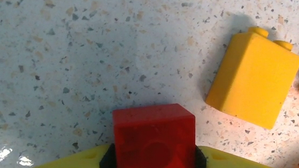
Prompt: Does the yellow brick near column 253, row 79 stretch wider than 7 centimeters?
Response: no

